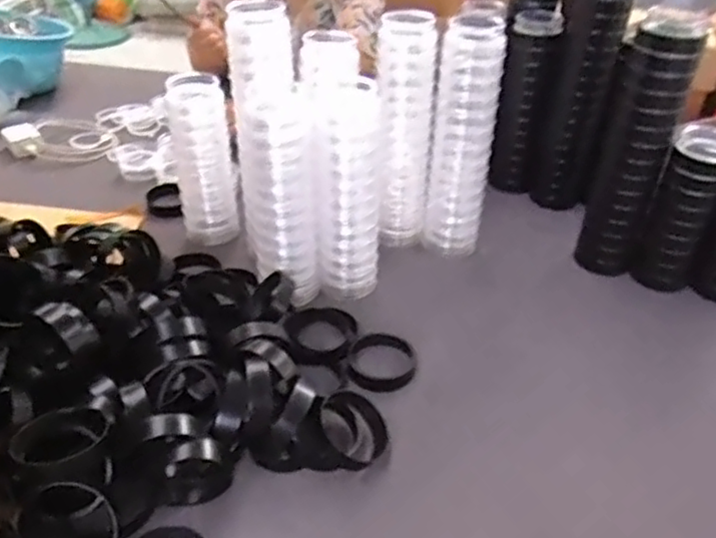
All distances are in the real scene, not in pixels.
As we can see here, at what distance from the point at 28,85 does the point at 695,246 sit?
1105 mm

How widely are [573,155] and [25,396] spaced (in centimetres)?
69.1

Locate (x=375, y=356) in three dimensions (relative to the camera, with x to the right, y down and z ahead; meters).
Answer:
(0.017, 0.086, 0.639)

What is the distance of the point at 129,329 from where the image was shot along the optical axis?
1.960ft

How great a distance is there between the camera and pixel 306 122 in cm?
63.4

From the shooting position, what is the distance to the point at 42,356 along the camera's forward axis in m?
0.565

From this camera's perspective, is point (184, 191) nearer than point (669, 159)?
No

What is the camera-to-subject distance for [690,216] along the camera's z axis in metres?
0.713

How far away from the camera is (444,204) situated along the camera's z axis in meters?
0.785

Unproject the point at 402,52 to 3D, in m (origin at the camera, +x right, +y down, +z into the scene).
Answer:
(0.049, -0.240, 0.715)

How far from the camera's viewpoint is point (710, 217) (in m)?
0.708

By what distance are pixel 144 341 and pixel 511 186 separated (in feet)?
1.907

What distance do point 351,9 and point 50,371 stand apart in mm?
835

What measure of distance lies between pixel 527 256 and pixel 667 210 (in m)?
0.176

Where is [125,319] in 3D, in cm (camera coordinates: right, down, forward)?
(-21.4, 4.6, 59.3)

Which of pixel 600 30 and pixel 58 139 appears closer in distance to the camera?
pixel 600 30

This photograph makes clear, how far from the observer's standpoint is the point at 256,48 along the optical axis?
0.668m

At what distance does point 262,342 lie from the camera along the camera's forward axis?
56.4 centimetres

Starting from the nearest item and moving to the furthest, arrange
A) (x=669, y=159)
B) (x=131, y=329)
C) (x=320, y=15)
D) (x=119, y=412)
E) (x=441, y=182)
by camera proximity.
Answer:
(x=119, y=412) < (x=131, y=329) < (x=669, y=159) < (x=441, y=182) < (x=320, y=15)

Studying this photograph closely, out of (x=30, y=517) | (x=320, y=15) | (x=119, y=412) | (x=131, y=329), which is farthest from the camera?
(x=320, y=15)

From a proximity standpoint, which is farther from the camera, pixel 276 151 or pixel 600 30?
pixel 600 30

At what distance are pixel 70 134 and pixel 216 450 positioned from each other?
0.759 metres

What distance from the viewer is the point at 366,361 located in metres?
0.632
